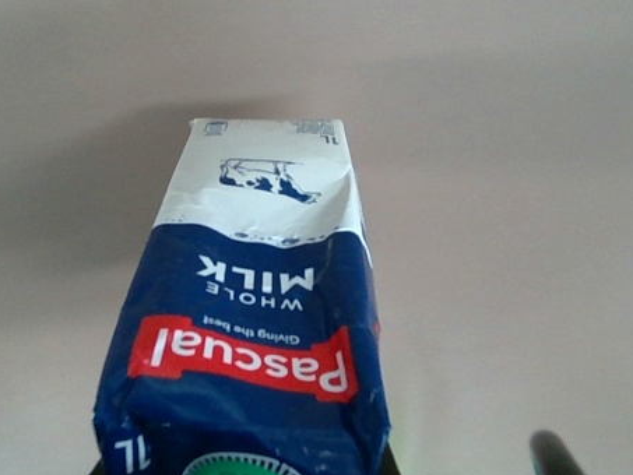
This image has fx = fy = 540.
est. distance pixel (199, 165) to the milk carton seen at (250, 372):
0.113 m.
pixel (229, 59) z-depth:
0.369 m.
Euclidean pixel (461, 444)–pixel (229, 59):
0.495 m.
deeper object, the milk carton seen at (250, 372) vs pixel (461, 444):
Pixel (461, 444).
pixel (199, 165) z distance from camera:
0.214 m.
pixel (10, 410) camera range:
0.514 m.
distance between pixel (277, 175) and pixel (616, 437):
0.634 m.
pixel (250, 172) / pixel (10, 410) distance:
0.458 m.
